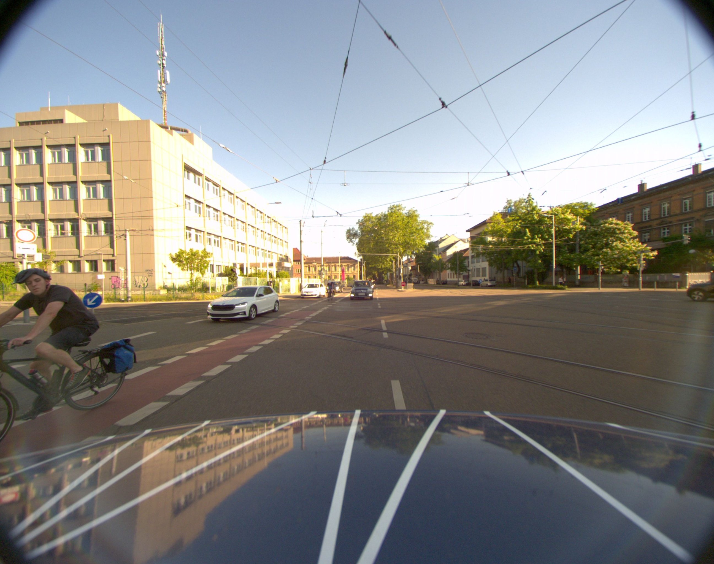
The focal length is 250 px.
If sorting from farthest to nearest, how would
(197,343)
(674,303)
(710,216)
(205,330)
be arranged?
(710,216), (674,303), (205,330), (197,343)

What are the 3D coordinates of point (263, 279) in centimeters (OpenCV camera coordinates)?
(-1246, -74, 3288)

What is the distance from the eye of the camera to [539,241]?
3570cm

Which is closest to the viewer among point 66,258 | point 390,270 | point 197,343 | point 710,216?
point 197,343

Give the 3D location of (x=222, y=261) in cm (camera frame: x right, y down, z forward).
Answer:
(-2471, -418, 4563)

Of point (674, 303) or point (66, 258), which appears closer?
point (674, 303)

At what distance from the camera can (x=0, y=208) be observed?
106ft

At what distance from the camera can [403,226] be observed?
48.1m

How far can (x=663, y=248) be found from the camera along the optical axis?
37.0 metres

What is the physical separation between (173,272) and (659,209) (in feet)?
248

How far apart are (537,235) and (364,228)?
38.0m

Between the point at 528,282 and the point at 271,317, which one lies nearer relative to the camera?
the point at 271,317

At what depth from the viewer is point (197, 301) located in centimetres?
2217

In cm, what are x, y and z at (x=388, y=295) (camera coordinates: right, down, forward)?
(287, 100, 2411)

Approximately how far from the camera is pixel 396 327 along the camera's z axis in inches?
328

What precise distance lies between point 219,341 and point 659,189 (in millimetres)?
64522

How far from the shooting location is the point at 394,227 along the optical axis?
4973 centimetres

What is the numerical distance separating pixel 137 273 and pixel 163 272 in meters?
2.65

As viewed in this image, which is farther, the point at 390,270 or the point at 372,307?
the point at 390,270

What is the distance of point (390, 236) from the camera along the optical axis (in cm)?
4496

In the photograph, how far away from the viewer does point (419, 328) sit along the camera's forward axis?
808 cm

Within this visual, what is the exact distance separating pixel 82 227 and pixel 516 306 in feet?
156

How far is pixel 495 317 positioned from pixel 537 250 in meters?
33.0
